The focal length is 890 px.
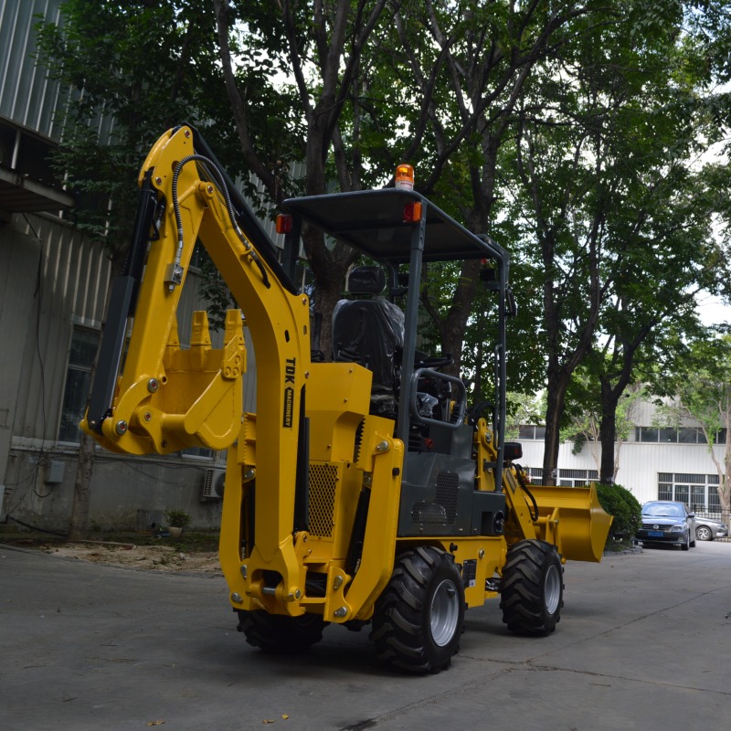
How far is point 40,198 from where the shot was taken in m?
14.2

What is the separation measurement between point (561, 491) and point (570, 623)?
1.45 m

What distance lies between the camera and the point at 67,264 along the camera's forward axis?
16750 mm

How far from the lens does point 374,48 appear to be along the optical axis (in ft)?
49.6

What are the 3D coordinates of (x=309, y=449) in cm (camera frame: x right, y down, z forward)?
(-40, 59, 633)

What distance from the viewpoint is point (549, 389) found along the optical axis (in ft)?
73.4

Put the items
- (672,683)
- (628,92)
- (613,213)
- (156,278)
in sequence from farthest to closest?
(613,213) > (628,92) > (672,683) > (156,278)

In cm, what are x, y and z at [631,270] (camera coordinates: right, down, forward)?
(624, -222, 2092)

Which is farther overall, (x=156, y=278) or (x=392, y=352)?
(x=392, y=352)

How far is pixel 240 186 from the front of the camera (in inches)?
696

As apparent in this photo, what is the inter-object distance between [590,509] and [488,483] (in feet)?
6.90

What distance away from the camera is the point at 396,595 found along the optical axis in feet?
20.2

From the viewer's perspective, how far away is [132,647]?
276 inches

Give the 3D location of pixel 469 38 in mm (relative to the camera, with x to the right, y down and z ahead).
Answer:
(1681, -5296, 14469)

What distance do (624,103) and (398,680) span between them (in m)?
14.8

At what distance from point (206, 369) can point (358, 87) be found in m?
10.4

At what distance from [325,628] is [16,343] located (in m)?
9.49

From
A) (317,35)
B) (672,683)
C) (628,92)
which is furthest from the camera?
(628,92)

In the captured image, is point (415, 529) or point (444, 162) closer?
point (415, 529)

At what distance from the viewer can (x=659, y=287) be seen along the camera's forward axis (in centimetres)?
2112

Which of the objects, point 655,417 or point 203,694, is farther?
point 655,417

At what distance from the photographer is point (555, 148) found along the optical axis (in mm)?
20812

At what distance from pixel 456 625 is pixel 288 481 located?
1.76 metres
